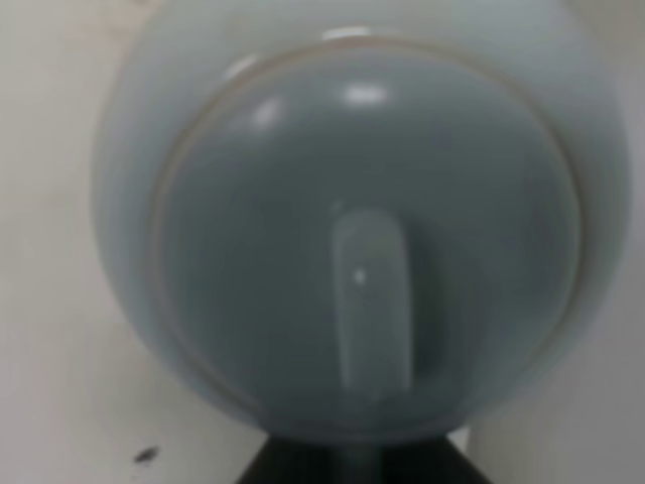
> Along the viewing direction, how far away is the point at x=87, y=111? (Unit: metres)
Roughly 0.213m.
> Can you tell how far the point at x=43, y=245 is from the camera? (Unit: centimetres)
Roughly 21.6cm.
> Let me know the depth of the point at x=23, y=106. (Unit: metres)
Roughly 0.203m.
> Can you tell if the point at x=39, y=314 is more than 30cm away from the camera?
No.
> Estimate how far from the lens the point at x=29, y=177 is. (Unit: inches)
Roughly 8.2in.
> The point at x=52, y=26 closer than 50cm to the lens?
Yes.
